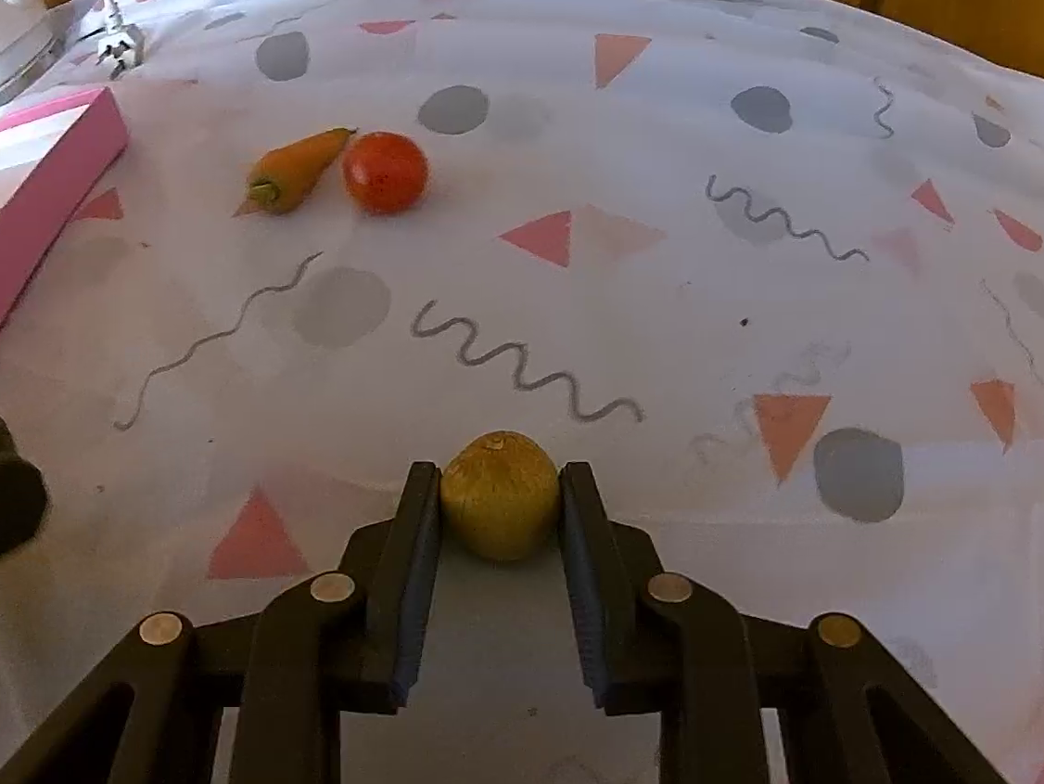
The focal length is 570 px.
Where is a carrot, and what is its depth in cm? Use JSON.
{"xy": [296, 169], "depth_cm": 18.9}
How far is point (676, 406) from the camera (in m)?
0.143
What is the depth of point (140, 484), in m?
0.124
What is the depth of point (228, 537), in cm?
11.8
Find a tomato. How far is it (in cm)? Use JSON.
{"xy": [384, 172], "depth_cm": 18.1}
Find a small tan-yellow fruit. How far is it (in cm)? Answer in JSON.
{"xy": [500, 496], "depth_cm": 10.8}
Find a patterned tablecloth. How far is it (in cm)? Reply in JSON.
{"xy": [697, 283], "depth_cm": 17.1}
